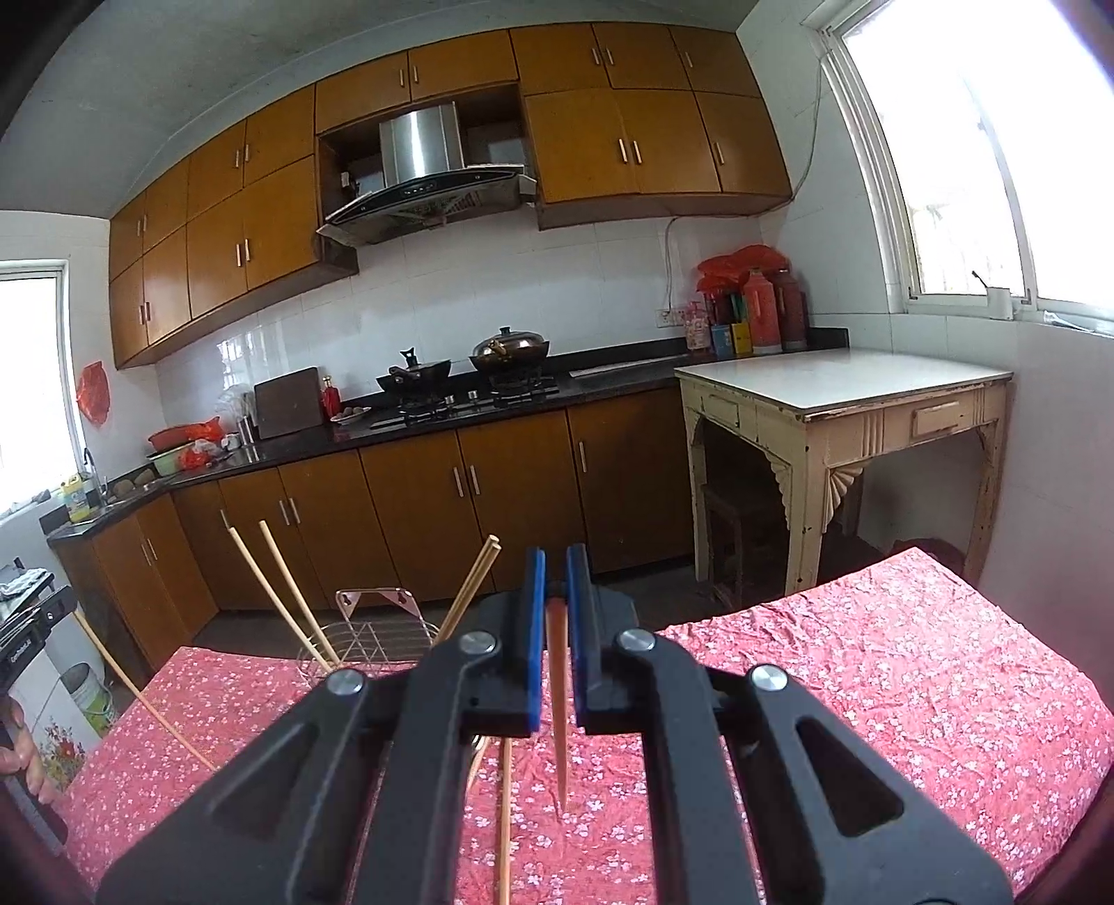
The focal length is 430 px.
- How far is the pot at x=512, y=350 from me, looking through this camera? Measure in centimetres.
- It's about 158.6 centimetres away.
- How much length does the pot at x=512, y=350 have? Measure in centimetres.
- close to 30.1 centimetres
